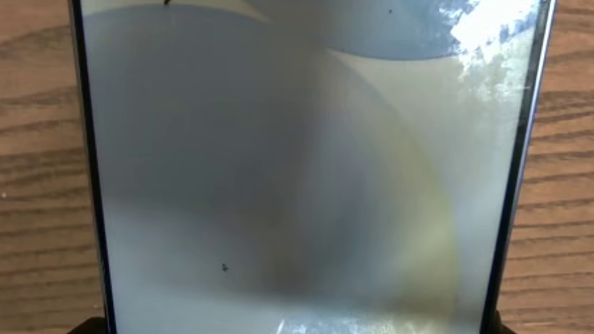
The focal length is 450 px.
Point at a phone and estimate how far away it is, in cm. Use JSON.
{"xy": [310, 66], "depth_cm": 7.0}
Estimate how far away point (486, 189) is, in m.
0.075
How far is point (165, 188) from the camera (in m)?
0.078
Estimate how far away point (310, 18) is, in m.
0.068
